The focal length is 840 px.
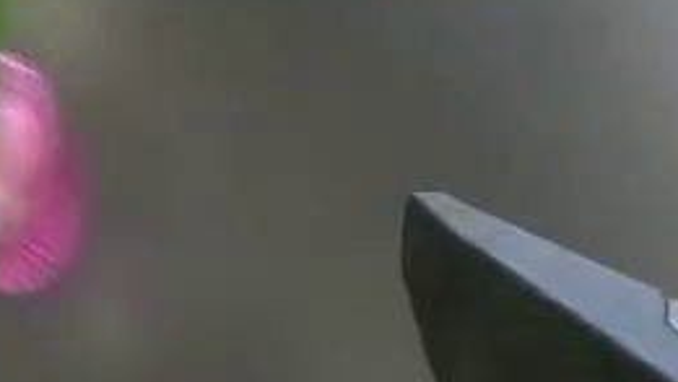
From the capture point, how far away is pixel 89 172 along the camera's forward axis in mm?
331

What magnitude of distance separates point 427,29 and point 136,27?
12.3cm

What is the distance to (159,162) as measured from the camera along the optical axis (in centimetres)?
33.7

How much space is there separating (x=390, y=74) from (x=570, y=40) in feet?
0.252

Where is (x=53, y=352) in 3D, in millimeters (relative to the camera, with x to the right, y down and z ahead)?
(-108, 62, 314)

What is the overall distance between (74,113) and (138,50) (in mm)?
38

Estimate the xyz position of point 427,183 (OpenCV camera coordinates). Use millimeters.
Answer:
(33, -4, 355)

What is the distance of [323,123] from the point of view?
35.3 cm

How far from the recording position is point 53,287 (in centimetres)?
31.9

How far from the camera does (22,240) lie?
1.033ft

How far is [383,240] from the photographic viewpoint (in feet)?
1.139

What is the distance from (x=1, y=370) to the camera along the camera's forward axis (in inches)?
12.17

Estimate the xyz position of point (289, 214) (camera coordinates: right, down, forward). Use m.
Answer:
(-0.021, 0.009, 0.342)

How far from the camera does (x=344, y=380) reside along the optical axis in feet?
1.092

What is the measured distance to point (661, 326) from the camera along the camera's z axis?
0.263ft

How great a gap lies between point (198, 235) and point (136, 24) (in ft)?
0.306
